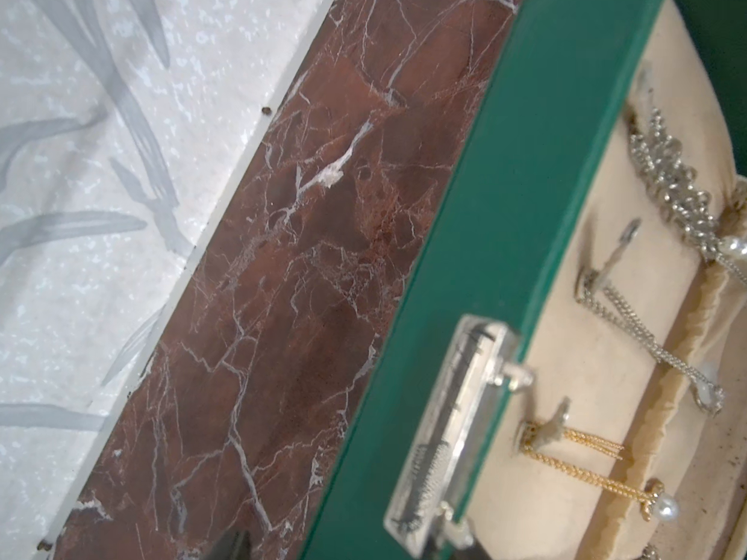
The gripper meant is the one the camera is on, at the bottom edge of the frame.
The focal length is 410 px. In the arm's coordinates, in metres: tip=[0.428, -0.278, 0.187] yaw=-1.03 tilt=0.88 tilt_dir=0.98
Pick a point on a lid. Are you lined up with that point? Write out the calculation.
Lid: at (485, 212)
Going straight down, the gripper lands at: (343, 550)
Gap right in the picture ≈ 0.042 m
Gap up in the picture ≈ 0.056 m
Picture right, in the arm's axes = (cos(yaw), sin(yaw)) = (cos(-1.03), sin(-1.03)) = (0.515, -0.857)
Picture up, in the arm's axes = (-sin(yaw), cos(yaw)) = (0.857, 0.515)
Move = gap right * picture right + gap up * picture up = 0.042 * (0.515, -0.857) + 0.056 * (0.857, 0.515) = (0.070, -0.007) m
New position = tip + move = (0.428, -0.278) + (0.070, -0.007) = (0.498, -0.285) m
Distance to move = sqrt(0.070^2 + (-0.007)^2) = 0.070 m
Lined up (within 0.02 m)? 0.070 >= 0.02, so no
